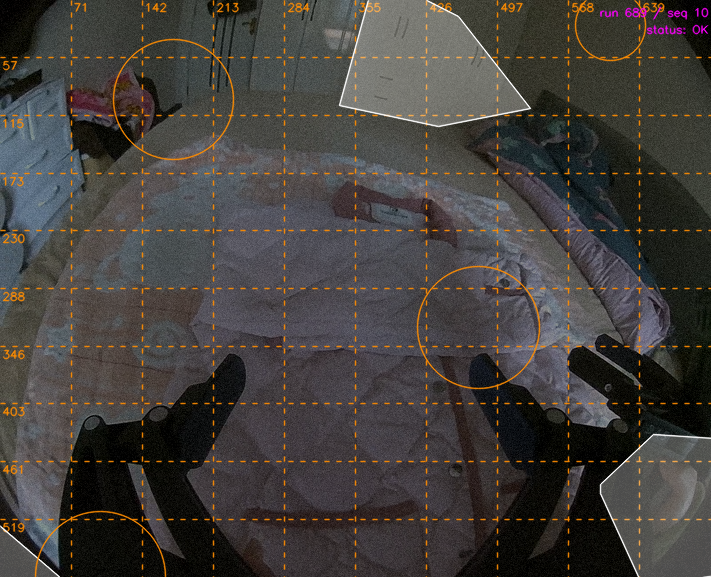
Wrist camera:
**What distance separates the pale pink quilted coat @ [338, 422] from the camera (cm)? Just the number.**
23.1

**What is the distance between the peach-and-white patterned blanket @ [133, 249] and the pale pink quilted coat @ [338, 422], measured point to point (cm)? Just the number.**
38.6

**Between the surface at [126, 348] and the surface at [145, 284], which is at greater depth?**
surface at [145, 284]

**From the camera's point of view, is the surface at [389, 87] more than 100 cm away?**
yes

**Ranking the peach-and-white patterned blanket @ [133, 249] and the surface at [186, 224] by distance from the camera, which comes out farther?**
surface at [186, 224]

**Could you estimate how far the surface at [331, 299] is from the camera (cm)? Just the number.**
27.5

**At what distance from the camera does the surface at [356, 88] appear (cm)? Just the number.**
202.2

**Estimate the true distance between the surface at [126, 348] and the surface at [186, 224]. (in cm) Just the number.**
23.1

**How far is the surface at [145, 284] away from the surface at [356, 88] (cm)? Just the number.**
248.6

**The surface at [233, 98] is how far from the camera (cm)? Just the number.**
100.9

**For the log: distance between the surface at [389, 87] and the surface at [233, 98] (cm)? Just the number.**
163.3

